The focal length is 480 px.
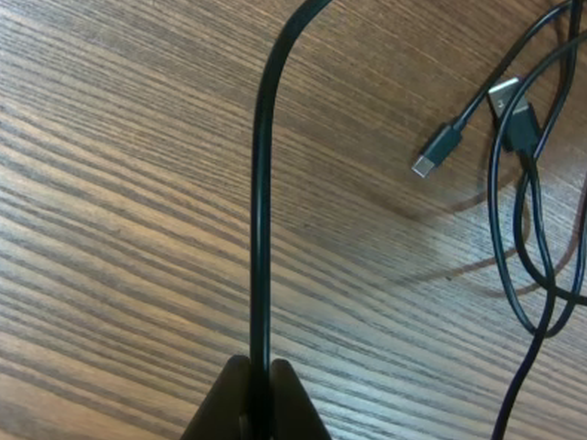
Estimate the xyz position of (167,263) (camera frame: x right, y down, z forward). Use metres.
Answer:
(-0.052, 0.018, 0.194)

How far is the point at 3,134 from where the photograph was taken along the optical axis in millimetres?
162

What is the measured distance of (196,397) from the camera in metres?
0.219

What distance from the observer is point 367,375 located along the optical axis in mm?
239

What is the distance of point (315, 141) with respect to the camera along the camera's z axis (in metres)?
0.192

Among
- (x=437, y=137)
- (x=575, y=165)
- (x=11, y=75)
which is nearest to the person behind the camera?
(x=11, y=75)

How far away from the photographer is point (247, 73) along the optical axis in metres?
0.176

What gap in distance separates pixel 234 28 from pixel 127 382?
0.504 feet

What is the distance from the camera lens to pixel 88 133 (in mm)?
169

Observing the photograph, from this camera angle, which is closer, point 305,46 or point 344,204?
point 305,46

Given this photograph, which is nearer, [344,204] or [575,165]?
[344,204]

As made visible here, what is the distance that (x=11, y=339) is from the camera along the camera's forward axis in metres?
0.188

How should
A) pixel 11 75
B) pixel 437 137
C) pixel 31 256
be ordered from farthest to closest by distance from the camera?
pixel 437 137, pixel 31 256, pixel 11 75

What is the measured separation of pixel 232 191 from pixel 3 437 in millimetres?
148

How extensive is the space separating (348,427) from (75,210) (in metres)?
0.170

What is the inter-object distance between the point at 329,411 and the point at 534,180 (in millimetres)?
145

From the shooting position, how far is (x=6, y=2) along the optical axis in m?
0.149

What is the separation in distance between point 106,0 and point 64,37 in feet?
0.062

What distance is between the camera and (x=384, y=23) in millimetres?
183

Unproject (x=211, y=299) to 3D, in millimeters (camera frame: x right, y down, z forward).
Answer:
(-35, 34, 204)

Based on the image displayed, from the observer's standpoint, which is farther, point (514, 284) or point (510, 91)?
point (514, 284)

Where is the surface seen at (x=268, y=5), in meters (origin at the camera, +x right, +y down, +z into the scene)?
(-0.009, -0.077, 0.170)

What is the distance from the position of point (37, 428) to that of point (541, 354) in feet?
0.821
